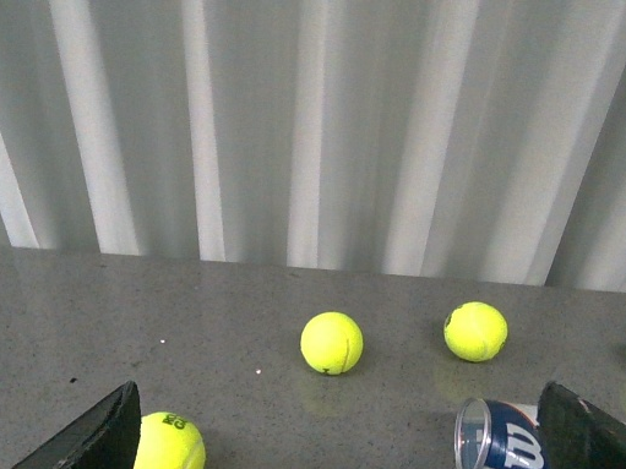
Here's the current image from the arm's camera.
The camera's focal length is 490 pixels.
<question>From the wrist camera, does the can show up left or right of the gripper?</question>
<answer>Right</answer>
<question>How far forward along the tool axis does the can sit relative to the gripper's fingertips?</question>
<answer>18.3 centimetres</answer>
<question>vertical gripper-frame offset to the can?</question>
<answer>21.7 centimetres down</answer>
